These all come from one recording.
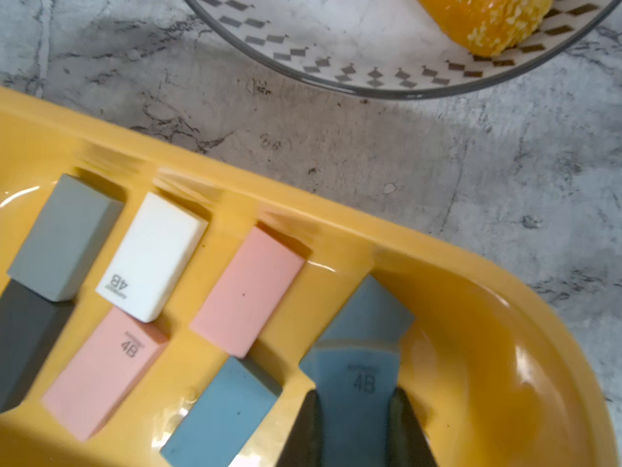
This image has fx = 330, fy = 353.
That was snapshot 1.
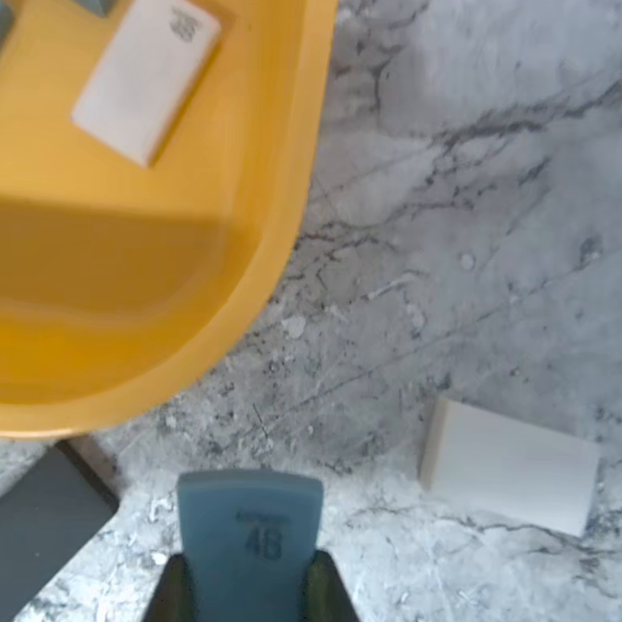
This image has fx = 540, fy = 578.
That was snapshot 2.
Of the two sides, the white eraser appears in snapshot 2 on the left.
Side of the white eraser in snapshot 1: left.
